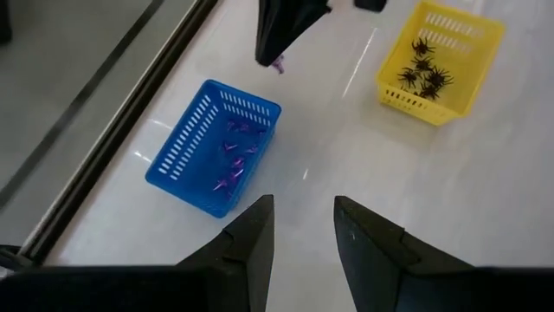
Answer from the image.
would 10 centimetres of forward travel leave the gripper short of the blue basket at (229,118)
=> yes
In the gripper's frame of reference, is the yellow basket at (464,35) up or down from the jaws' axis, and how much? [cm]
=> up 8.4 centimetres
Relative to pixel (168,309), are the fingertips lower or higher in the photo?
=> higher
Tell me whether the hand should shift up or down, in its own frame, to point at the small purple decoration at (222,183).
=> down
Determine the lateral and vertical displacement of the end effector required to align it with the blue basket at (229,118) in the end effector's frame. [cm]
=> left 8.3 centimetres, then down 2.8 centimetres
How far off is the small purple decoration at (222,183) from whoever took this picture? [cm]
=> ~37.7 centimetres
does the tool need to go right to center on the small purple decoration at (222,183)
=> no
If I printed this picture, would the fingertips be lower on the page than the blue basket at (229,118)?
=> yes
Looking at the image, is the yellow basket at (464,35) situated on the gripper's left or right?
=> right
